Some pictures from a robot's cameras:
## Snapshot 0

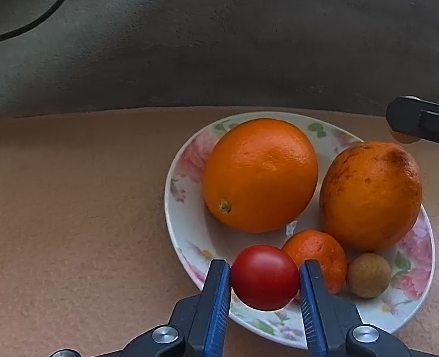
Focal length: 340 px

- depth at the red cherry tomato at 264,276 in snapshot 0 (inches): 4.3
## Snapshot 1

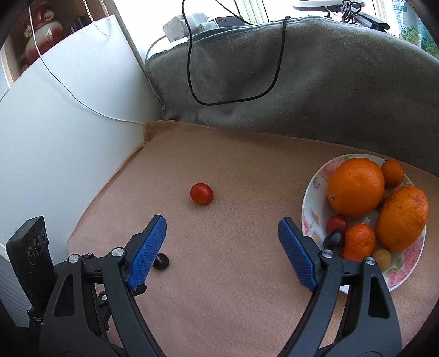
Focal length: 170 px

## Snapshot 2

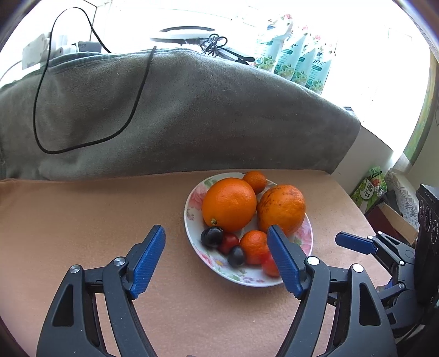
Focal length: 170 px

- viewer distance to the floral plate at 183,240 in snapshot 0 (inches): 6.7
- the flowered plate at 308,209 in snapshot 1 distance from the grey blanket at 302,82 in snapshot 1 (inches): 5.9
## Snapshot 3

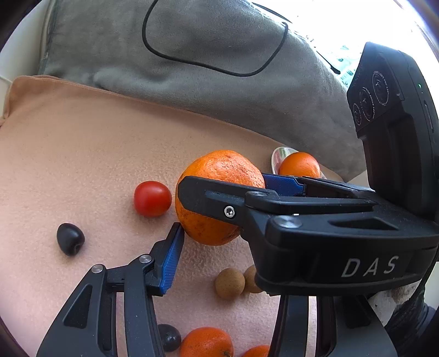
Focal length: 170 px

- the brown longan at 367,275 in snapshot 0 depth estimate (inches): 6.6
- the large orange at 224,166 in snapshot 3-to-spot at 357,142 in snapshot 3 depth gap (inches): 7.6
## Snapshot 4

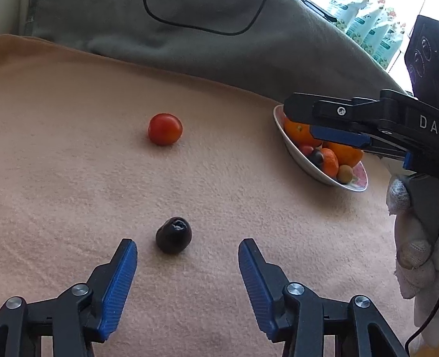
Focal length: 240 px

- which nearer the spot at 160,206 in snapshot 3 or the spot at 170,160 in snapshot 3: spot at 160,206 in snapshot 3
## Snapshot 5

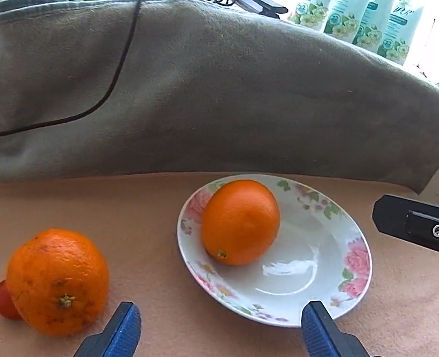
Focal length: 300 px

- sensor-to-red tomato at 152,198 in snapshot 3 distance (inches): 4.9
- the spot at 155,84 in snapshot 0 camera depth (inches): 9.2
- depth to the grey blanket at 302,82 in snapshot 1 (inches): 6.7
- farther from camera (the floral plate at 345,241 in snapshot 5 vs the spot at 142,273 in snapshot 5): floral plate at 345,241 in snapshot 5
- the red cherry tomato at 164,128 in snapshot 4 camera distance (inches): 8.3
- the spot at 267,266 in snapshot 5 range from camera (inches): 10.0
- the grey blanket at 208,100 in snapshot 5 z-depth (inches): 10.6
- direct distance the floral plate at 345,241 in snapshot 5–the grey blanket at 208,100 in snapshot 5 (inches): 7.4
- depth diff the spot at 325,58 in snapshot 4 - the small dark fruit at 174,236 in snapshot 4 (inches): 7.1
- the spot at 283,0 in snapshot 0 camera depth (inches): 7.9
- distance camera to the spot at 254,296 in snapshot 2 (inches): 6.1
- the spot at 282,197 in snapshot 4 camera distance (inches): 9.5
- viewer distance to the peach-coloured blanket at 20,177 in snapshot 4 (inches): 5.1
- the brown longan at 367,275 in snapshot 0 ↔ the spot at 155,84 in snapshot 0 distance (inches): 7.3
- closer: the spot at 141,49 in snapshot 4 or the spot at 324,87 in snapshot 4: spot at 141,49 in snapshot 4
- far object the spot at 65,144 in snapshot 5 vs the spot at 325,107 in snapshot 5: spot at 325,107 in snapshot 5
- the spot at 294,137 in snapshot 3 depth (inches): 11.2
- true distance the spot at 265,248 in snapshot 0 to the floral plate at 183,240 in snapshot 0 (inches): 2.5
